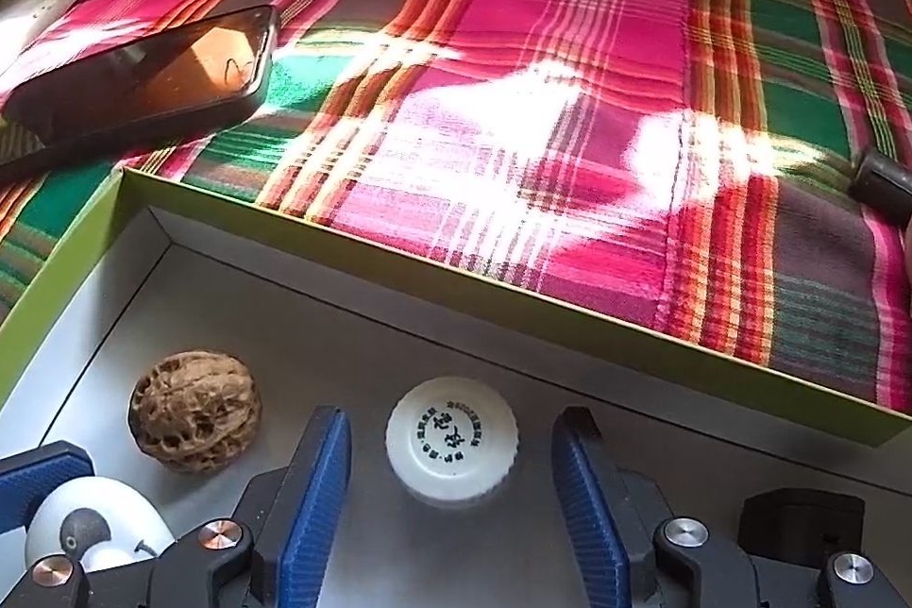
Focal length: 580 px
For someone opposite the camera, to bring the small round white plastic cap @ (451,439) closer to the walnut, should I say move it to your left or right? right
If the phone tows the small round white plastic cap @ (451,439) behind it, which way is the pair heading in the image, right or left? left
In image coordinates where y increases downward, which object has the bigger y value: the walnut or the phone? the walnut
